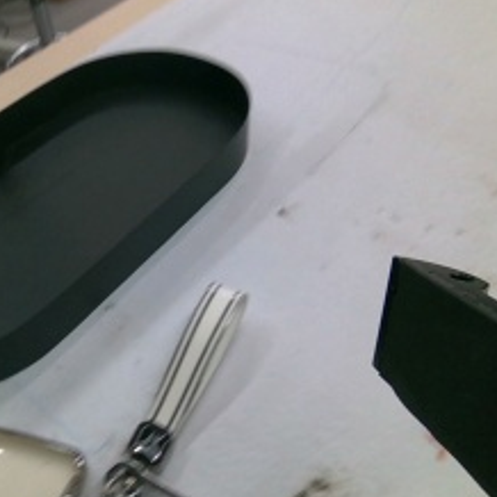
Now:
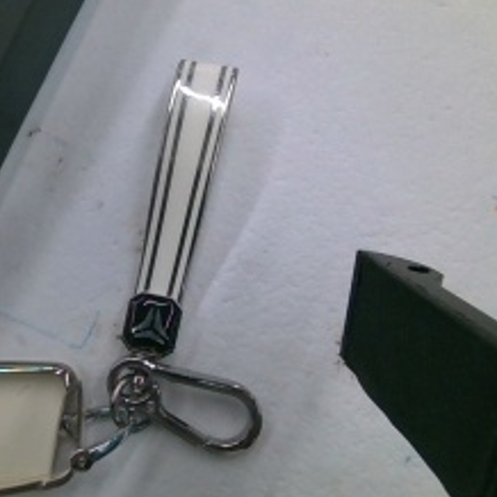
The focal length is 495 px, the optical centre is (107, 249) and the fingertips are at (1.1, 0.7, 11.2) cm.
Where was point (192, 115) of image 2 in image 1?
[210, 312]
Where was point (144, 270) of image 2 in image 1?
[154, 407]
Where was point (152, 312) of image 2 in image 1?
[152, 436]
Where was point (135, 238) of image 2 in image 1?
[155, 387]
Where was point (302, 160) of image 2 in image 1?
[284, 367]
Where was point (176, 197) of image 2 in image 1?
[187, 362]
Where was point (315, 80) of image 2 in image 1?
[303, 320]
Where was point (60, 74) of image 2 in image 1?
[137, 277]
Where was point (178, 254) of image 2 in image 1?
[181, 401]
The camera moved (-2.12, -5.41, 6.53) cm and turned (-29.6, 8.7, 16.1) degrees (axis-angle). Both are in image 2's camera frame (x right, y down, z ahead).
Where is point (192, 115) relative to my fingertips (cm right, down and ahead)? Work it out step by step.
Same point in image 1: (210, 312)
Lens distortion: small
Corrected for the turn = (210, 312) rotated by (29.6, -8.7, -16.1) degrees = (114, 27)
Parallax in y = 27 - 115 = -88 px
Pixels from centre = 27 - 249 = -222 px
Depth = (focal length * move down - pixels from centre * move ahead) / parallax = (495 * (-5.41) - (-222) * 6.53) / (-88) = (-2677.95 - (-1449.66)) / (-88) = -1228.29 / (-88) = 14.0 cm
Right of the camera = (x - centre x) * depth / focal length = (192 - 107) * 14.0 / 495 = 2.4 cm
Down from the camera = (y - centre y) * depth / focal length = (115 - 249) * 14.0 / 495 = -3.8 cm
Offset = (right, down, depth) - fingertips = (2.4, -3.8, 14.0) - (1.1, 0.7, 11.2) = (1.3, -4.5, 2.8) cm
Between the fingers? no
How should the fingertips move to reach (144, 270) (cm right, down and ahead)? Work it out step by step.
Same point in image 1: (154, 407)
Lens distortion: small
Corrected for the turn = (154, 407) rotated by (29.6, -8.7, -16.1) degrees = (83, 139)
Parallax in y = 139 - 270 = -131 px
Pixels from centre = 139 - 249 = -110 px
Depth = (focal length * move down - pixels from centre * move ahead) / parallax = (495 * (-5.41) - (-110) * 6.53) / (-131) = (-2677.95 - (-718.3)) / (-131) = -1959.65 / (-131) = 15.0 cm
Right of the camera = (x - centre x) * depth / focal length = (144 - 107) * 15.0 / 495 = 1.1 cm
Down from the camera = (y - centre y) * depth / focal length = (270 - 249) * 15.0 / 495 = 0.6 cm
Offset = (right, down, depth) - fingertips = (1.1, 0.6, 15.0) - (1.1, 0.7, 11.2) = (0.0, -0.1, 3.8) cm
Between the fingers? no
